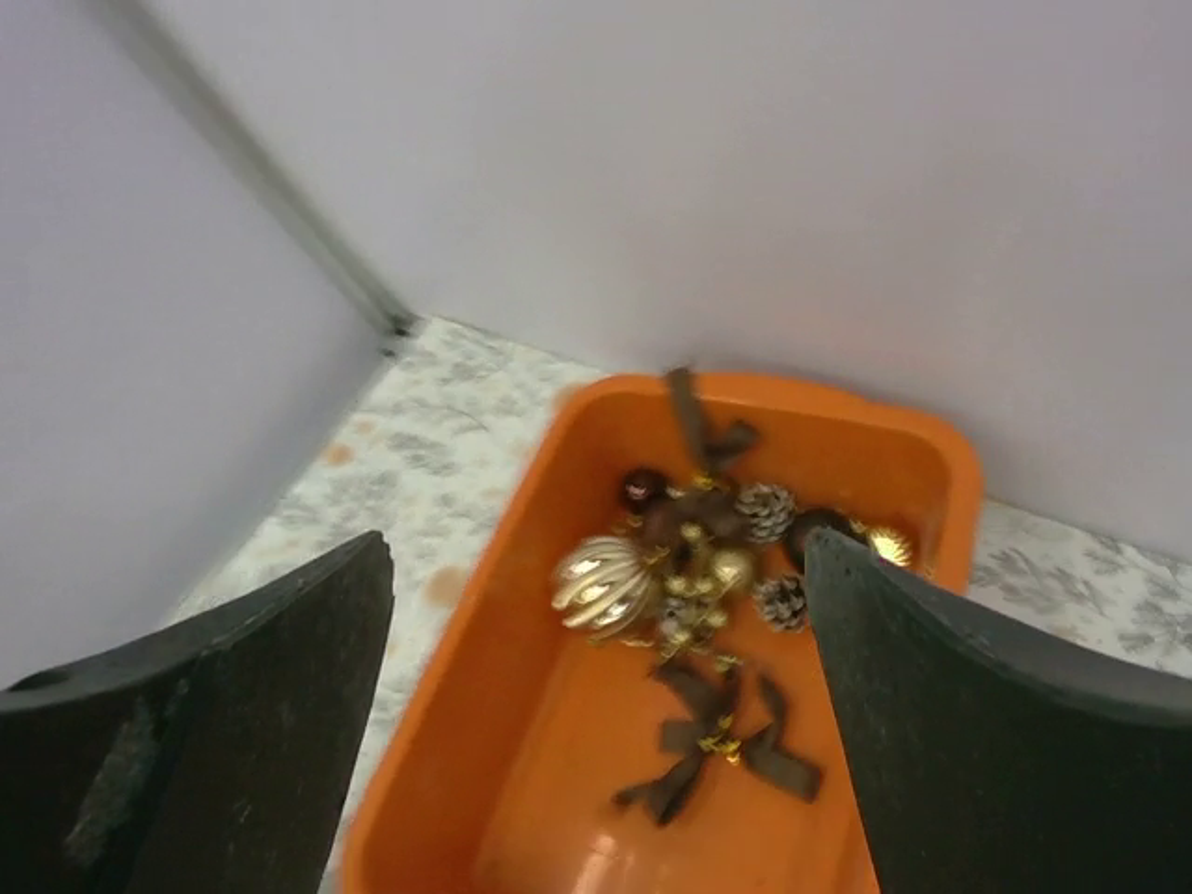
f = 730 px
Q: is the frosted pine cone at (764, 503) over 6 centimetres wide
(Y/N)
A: N
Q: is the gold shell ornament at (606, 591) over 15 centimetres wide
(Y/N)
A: N
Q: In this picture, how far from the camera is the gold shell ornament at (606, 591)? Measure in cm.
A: around 47.5 centimetres
